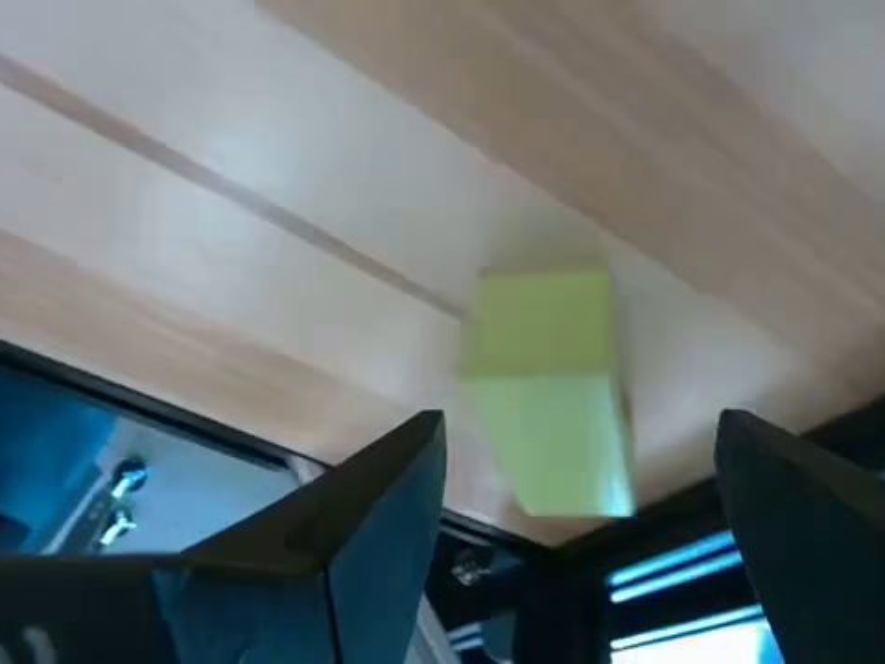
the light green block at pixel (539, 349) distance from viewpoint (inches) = 5
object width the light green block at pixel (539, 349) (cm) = 3
